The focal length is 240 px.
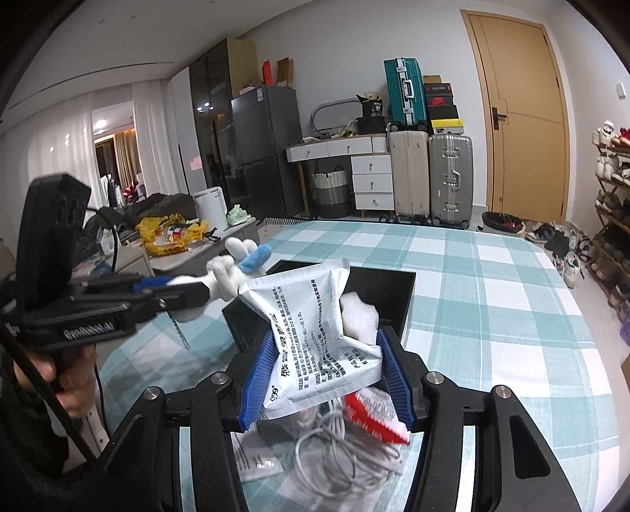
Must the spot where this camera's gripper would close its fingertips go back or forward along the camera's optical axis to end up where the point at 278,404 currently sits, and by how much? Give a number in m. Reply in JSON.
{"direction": "back", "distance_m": 0.033}

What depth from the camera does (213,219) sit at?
1.070 meters

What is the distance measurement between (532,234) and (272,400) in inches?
81.22

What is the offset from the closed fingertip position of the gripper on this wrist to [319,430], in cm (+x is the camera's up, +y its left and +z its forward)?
(-8.1, 0.6, 2.3)

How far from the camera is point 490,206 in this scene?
187.9cm

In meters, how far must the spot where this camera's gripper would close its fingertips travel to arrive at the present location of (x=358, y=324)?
0.130

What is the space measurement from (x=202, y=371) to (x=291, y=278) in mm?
212

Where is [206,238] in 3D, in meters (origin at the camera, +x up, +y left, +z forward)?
(0.150, 0.532, 0.970)

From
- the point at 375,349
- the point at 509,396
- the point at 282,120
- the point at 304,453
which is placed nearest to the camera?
the point at 509,396

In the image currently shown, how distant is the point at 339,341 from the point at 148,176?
3.836 metres

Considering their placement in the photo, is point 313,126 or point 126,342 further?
point 313,126

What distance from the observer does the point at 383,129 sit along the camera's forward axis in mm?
1676

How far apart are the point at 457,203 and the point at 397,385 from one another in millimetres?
1892

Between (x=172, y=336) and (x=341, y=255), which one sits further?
(x=341, y=255)

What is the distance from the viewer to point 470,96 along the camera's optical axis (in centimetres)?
143.2

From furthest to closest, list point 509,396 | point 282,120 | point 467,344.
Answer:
point 282,120
point 467,344
point 509,396

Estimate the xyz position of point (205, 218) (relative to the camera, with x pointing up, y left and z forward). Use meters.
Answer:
(0.266, 0.598, 1.064)

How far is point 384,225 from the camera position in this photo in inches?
24.15

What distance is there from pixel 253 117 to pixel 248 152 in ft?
1.289

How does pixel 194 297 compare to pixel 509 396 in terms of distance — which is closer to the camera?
pixel 509 396

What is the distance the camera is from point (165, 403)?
0.062 m

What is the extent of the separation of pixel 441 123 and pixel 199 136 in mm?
2820

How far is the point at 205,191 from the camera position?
102.6 cm

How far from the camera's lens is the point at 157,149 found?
98.18 inches

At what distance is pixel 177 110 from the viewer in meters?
2.317

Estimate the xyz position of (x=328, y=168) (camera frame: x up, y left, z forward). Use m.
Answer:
(1.095, -0.023, 2.374)

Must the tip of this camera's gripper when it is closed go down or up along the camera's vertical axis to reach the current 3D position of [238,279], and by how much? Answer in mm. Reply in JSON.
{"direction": "up", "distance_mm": 31}
